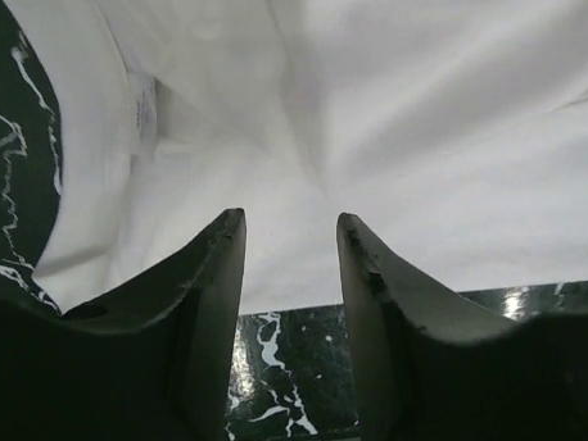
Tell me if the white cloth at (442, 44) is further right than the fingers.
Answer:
Yes.
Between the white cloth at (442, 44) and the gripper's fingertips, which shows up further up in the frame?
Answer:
The white cloth at (442, 44).
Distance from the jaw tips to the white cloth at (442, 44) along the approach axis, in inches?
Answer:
2.1 inches.
